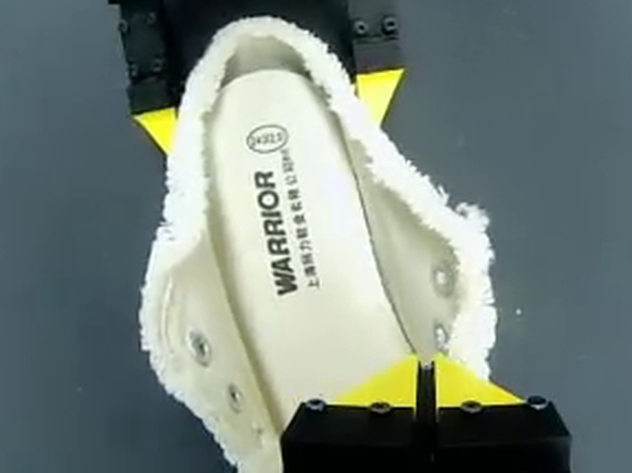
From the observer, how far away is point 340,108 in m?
0.164

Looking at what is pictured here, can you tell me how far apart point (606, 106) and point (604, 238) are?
7.4 cm

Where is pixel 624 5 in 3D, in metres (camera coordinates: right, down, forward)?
(0.182, -0.142, 0.212)

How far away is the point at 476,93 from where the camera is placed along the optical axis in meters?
0.213

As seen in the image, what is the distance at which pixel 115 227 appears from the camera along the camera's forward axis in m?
0.216

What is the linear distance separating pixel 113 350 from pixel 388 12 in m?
0.200

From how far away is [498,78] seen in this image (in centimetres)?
21.3

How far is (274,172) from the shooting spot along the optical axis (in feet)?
0.626

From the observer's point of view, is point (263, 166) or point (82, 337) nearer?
point (263, 166)

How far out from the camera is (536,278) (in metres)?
0.207

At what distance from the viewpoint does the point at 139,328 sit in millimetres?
212

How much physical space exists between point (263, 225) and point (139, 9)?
0.351ft

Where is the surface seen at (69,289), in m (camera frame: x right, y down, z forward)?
(-0.128, 0.029, 0.215)

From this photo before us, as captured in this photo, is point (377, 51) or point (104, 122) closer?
point (377, 51)

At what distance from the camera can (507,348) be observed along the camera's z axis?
0.206 meters

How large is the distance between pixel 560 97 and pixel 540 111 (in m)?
0.015

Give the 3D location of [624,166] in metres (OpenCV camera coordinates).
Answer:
(0.163, -0.036, 0.208)

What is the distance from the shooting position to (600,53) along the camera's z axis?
0.211 metres

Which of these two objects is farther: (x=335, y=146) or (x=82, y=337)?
(x=82, y=337)

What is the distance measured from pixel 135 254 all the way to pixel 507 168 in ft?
0.608

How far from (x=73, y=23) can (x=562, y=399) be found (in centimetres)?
33.6
